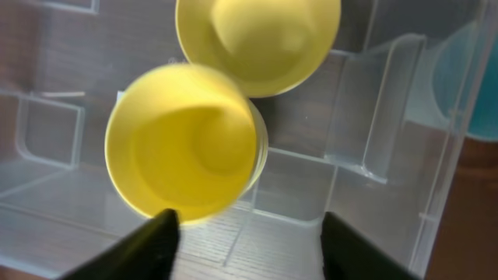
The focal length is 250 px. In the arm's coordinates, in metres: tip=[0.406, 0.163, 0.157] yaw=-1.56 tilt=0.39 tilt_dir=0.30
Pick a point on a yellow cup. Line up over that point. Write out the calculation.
Yellow cup: at (261, 40)
Going straight down, the gripper lands at: (266, 165)
Offset right in the picture ≈ -0.003 m
Offset up in the picture ≈ 0.114 m
Picture right, in the arm's axes = (cos(yaw), sin(yaw)) = (cos(-1.56), sin(-1.56)) = (0.011, -1.000)
Picture up, in the arm's axes = (-sin(yaw), cos(yaw)) = (1.000, 0.011)
Move = offset right × picture right + offset up × picture up = -0.003 × (0.011, -1.000) + 0.114 × (1.000, 0.011) = (0.114, 0.004) m
New position = tip + move = (0.406, 0.163) + (0.114, 0.004) = (0.520, 0.167) m
Length of the move = √(0.114² + 0.004²) = 0.114 m
Lined up before moving (within 0.02 m)? 0.114 ≥ 0.02, so no
